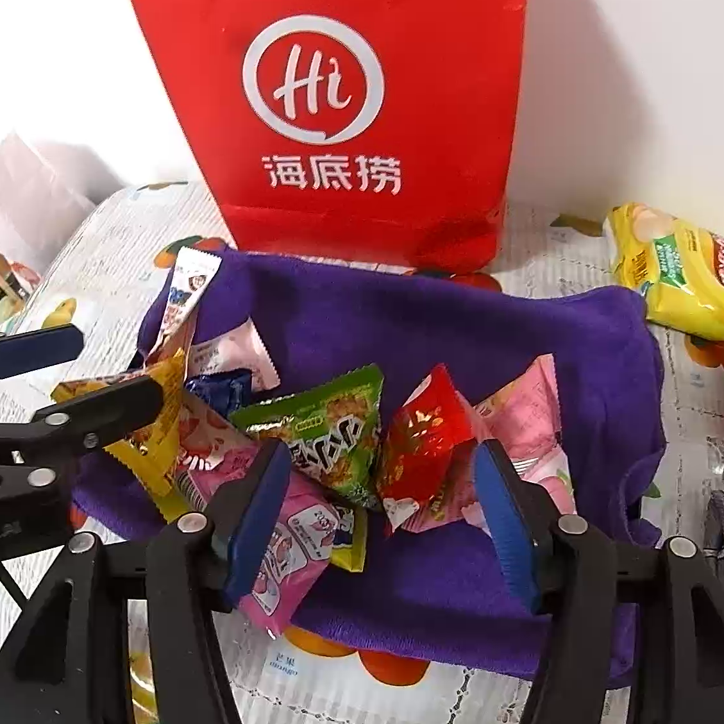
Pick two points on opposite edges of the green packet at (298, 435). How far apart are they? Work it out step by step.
Real size ≈ 6.1 cm
Opposite edges: (248, 434), (378, 437)
Apparent size = √((378 - 248)² + (437 - 434)²) = 130 px
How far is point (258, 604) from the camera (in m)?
0.13
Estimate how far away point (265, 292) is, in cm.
27.6
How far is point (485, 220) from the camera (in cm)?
24.5
